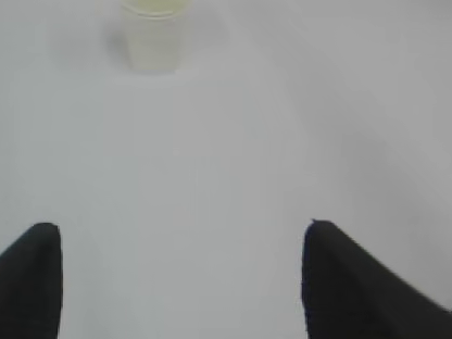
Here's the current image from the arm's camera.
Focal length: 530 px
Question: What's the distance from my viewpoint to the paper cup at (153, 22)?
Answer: About 19.0 in.

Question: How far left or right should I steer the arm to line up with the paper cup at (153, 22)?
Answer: My estimate is 0.9 in to the left.

